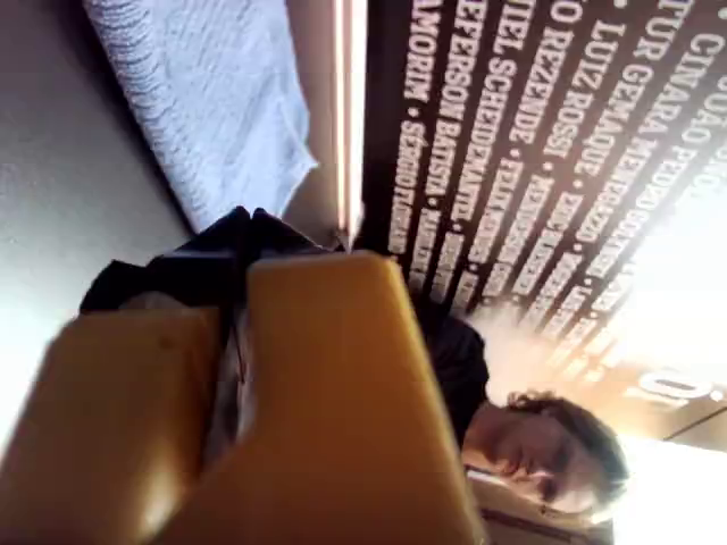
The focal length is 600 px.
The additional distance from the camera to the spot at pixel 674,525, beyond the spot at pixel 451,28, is 529 mm.
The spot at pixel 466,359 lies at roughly 1089 mm from the camera.
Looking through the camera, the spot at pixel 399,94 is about 710 mm away.
